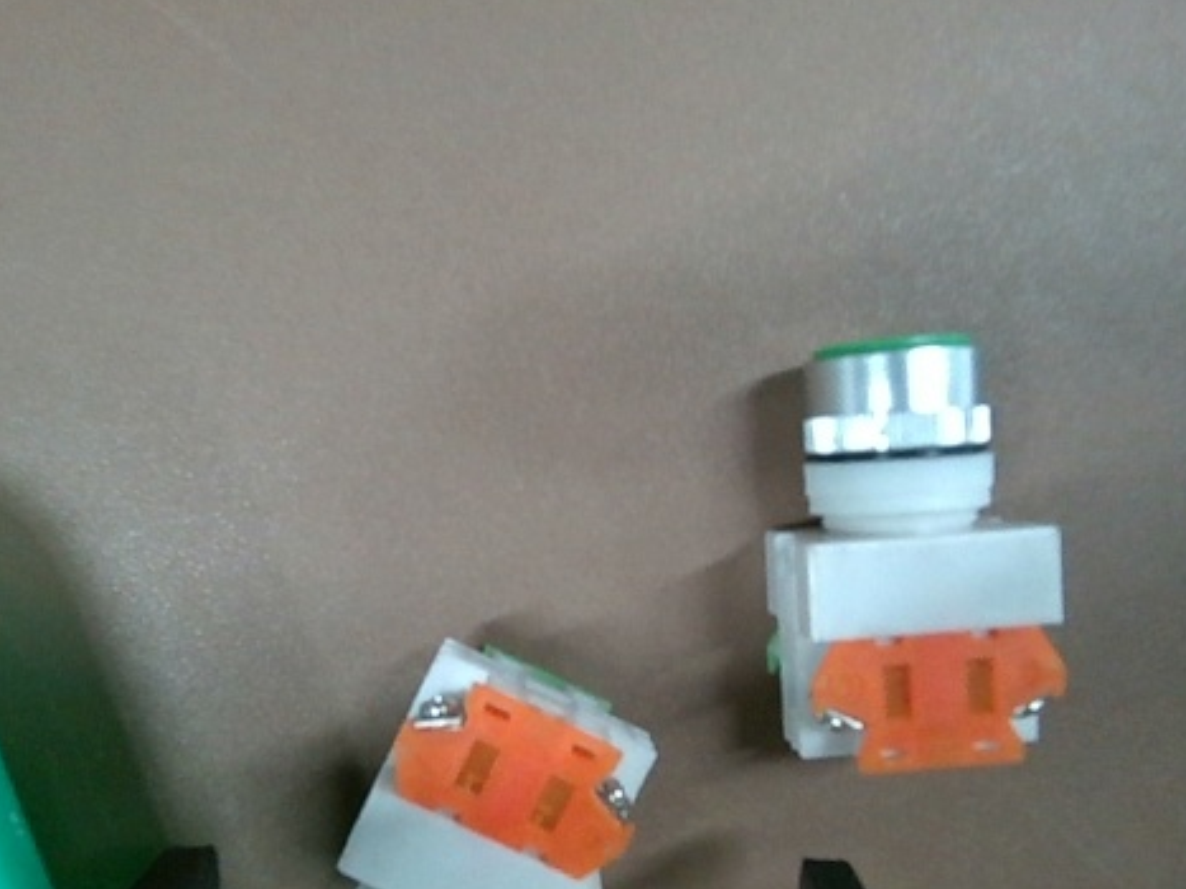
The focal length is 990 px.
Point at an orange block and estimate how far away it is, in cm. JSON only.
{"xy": [516, 773], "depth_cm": 14.2}
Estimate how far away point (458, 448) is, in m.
0.163
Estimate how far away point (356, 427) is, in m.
0.162
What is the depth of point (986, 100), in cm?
15.9
